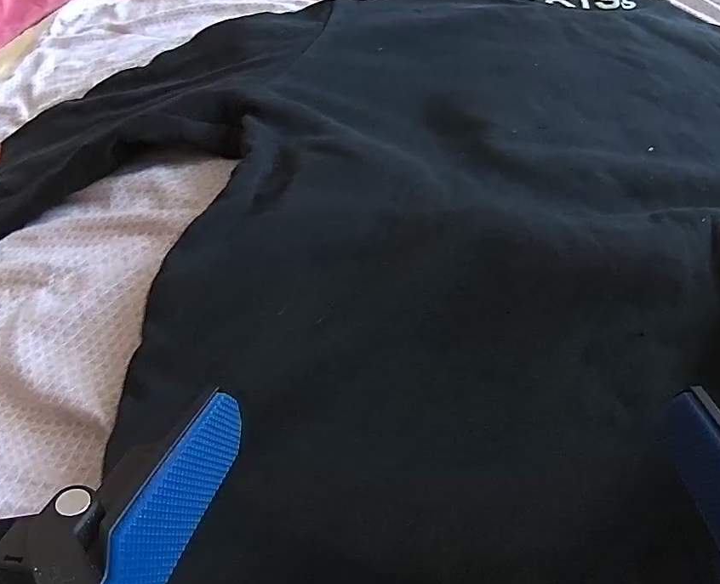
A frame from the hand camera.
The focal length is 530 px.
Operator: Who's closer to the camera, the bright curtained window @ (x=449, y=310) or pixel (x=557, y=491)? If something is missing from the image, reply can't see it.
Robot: can't see it
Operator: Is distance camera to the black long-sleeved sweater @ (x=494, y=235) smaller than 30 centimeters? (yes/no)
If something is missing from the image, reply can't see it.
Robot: Yes
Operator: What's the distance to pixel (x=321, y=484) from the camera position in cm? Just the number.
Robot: 16.3
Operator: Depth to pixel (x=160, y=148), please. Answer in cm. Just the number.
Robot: 27.7
